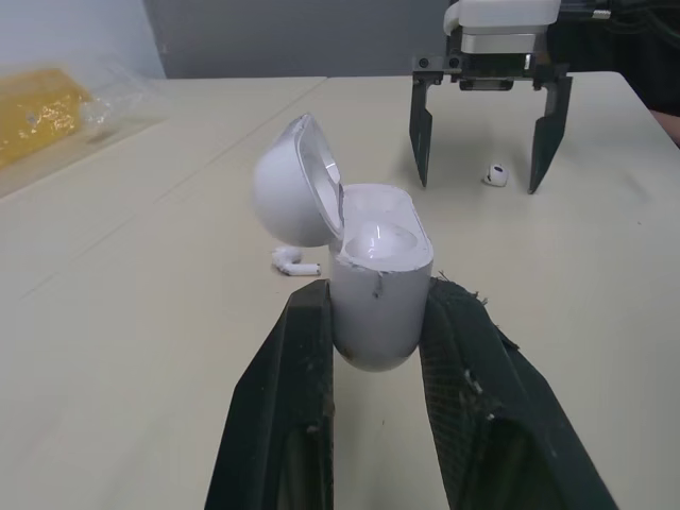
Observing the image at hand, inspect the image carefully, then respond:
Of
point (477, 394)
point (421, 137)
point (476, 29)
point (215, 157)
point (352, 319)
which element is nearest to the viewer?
point (477, 394)

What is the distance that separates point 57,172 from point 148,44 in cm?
45.3

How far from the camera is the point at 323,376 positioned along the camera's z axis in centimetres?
6.4

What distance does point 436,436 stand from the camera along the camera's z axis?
0.077 m

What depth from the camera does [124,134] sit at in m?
0.476

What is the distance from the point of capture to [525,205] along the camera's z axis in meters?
0.276

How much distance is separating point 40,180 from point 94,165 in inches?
1.87

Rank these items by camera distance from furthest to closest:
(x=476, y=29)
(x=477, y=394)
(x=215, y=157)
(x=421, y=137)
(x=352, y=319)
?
(x=215, y=157), (x=421, y=137), (x=476, y=29), (x=352, y=319), (x=477, y=394)

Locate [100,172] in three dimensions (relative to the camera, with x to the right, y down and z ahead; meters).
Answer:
(-0.229, -0.078, 0.394)

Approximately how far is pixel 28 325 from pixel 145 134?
1.001 ft

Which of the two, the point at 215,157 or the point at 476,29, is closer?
the point at 476,29

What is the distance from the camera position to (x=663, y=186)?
0.281 meters

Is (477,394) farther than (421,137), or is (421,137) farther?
(421,137)

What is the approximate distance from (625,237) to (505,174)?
0.087 metres

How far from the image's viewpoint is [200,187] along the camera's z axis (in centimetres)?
34.5

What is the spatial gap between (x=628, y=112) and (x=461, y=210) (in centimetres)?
24.6

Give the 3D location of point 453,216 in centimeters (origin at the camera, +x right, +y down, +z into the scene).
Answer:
(7.3, -2.5, 27.3)

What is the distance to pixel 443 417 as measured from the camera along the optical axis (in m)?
0.071

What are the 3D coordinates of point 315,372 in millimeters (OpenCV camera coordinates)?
(-4, 18, 65)

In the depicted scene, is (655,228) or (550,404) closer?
(550,404)

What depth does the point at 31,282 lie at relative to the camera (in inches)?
10.07

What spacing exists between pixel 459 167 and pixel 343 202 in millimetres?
256

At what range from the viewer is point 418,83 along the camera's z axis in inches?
10.87
